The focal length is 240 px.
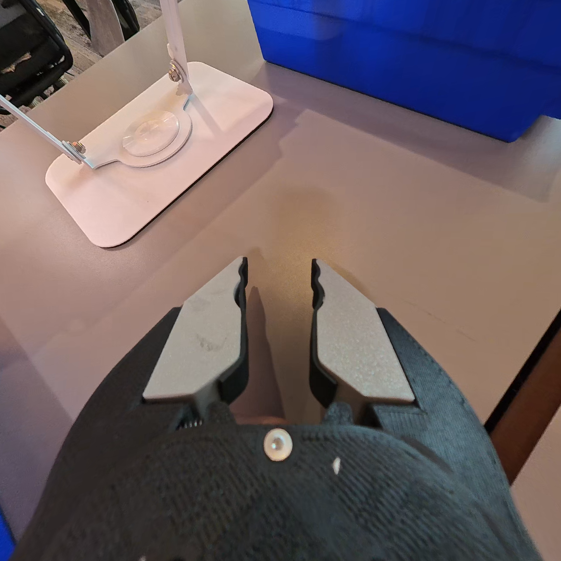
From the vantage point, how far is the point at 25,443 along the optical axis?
0.524ft

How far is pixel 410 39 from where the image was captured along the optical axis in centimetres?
16.7

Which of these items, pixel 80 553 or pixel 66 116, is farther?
pixel 66 116

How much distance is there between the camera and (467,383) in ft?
0.428

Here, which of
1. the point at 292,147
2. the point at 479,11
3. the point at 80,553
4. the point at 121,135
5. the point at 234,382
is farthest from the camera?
the point at 121,135

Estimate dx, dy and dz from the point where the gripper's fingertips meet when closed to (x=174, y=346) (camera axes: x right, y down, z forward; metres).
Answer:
(-0.034, 0.036, -0.076)

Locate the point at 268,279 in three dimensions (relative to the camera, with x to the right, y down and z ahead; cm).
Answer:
(-0.9, -0.1, 17.4)

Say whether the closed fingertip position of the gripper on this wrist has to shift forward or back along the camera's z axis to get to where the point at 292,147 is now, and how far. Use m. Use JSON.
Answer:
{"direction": "forward", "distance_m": 0.064}

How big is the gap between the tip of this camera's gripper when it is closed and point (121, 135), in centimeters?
25.1

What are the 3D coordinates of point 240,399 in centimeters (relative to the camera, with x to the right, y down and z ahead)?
(-2.5, 7.5, 14.8)

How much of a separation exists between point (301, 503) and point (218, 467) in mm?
17

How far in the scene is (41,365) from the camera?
0.179m

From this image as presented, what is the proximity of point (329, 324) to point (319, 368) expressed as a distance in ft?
0.063

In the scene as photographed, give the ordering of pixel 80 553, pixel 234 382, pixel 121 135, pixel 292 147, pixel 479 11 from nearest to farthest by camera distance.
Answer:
pixel 80 553 < pixel 234 382 < pixel 479 11 < pixel 292 147 < pixel 121 135

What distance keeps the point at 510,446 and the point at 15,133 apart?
0.569 metres

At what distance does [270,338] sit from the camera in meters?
0.158

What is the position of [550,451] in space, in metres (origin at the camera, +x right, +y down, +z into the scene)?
(0.132, 0.083, 0.115)

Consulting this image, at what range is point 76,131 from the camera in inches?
11.21

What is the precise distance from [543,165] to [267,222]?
203 mm

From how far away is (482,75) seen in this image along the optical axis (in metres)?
0.157

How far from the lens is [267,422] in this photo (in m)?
0.141

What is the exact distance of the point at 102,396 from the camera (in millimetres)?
62

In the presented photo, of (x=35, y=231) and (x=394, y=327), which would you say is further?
(x=35, y=231)

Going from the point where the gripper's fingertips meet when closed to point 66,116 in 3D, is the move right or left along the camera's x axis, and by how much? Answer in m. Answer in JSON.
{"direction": "left", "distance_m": 0.273}

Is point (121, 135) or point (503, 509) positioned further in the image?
point (121, 135)

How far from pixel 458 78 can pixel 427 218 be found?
0.100 m

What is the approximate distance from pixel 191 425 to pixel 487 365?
6.14 inches
